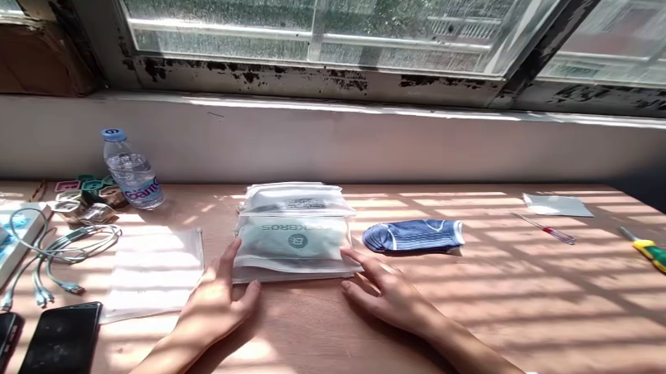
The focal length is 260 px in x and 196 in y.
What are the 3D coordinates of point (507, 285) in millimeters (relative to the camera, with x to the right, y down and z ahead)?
(281, 218, 457)

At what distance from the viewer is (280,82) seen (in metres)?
0.559

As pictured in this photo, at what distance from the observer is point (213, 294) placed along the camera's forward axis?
0.270 m

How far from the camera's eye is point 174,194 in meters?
0.528

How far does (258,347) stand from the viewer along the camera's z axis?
0.277m

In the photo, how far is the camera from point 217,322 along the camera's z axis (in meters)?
0.252

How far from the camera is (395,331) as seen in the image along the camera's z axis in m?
0.341

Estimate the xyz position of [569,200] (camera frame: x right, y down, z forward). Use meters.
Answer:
(0.545, 0.057, 0.740)

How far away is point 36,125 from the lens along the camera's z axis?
1.401 ft

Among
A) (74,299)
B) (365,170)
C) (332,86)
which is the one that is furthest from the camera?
(365,170)

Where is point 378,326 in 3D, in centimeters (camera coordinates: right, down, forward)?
(6.5, 26.0, 34.2)

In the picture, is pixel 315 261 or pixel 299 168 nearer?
pixel 315 261

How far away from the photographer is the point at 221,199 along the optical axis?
541 mm

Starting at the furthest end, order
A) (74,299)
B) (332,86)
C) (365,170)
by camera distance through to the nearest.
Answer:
(365,170) > (332,86) > (74,299)

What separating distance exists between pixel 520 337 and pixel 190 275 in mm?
490

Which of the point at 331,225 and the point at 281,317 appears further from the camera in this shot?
the point at 331,225

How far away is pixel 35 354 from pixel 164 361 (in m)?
0.182

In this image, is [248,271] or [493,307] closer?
[248,271]

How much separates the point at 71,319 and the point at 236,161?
46.6 cm

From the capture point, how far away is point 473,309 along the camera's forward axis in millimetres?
397

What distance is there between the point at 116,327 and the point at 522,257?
0.687 m

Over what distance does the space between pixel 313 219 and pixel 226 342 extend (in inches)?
10.34

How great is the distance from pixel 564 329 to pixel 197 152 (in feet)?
2.425
